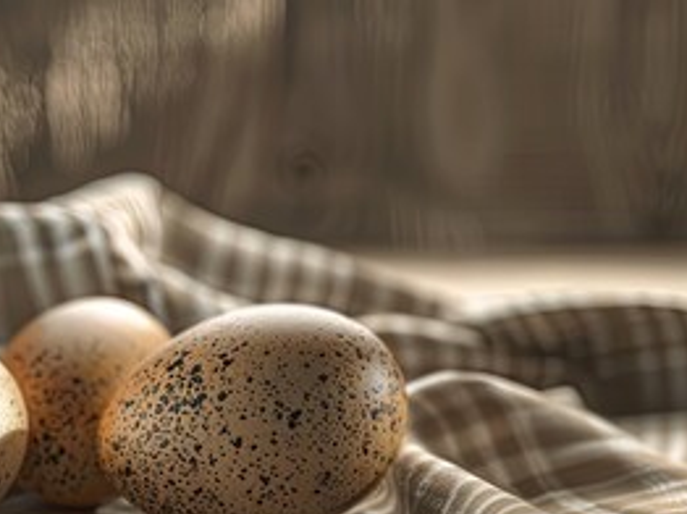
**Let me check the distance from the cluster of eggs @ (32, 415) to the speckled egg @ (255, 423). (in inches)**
About 2.0 in

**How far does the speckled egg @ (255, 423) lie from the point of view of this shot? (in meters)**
About 0.393 m

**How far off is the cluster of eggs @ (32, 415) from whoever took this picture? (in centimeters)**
About 42.8 cm

